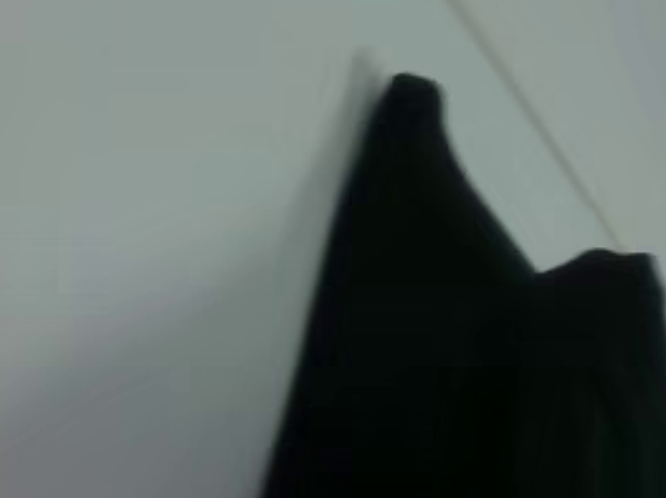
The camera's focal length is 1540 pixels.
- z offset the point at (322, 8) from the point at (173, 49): 2.1 inches
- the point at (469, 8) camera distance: 15.2 inches
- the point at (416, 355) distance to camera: 11.5 inches
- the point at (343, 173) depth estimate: 12.0 inches
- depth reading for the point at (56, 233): 8.9 inches
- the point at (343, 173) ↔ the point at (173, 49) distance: 2.0 inches
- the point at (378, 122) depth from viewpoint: 12.7 inches
